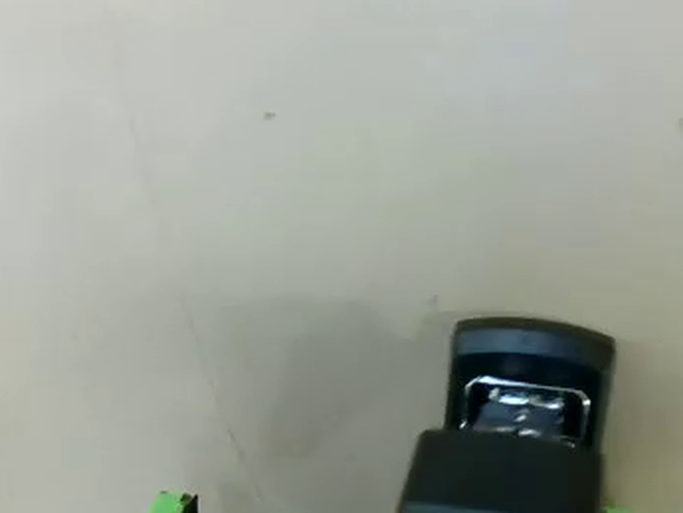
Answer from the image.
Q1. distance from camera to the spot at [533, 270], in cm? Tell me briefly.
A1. It's 14.3 cm away.

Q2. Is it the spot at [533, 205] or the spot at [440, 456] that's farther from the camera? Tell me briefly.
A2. The spot at [533, 205] is the more distant one.

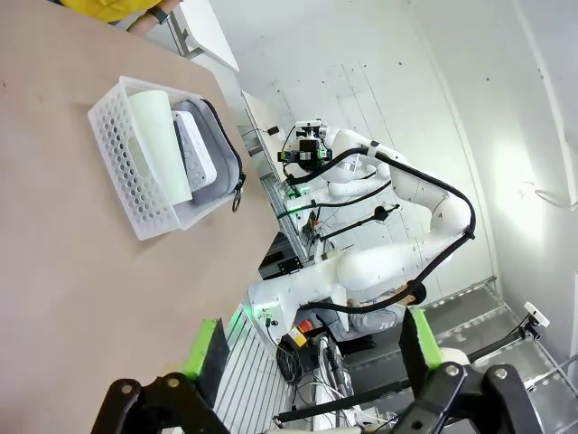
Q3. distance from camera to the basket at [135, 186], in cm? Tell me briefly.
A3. It's 37.9 cm away.

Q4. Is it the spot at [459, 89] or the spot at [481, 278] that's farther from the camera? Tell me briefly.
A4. The spot at [481, 278] is the more distant one.

